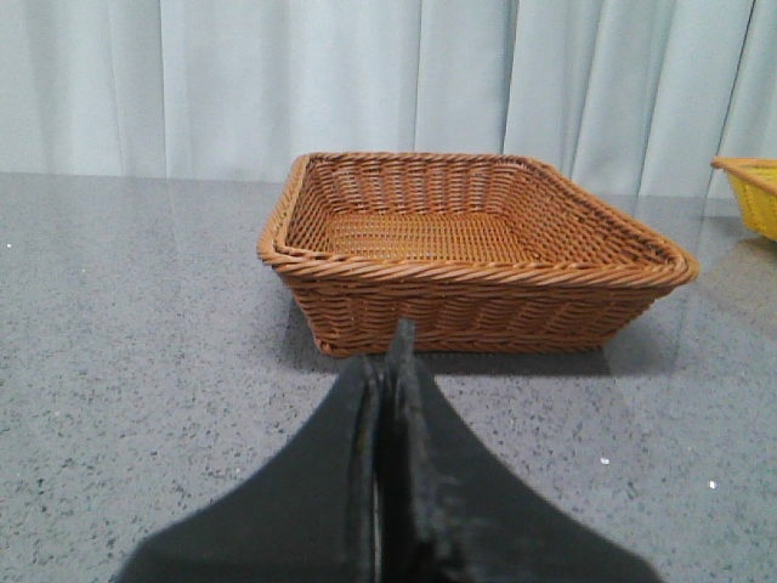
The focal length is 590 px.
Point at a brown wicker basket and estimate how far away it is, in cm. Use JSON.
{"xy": [487, 249], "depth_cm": 50.6}
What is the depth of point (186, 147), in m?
0.757
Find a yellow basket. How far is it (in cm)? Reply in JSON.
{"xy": [750, 175], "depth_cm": 57.4}
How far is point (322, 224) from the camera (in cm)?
52.7
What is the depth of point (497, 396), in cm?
31.1
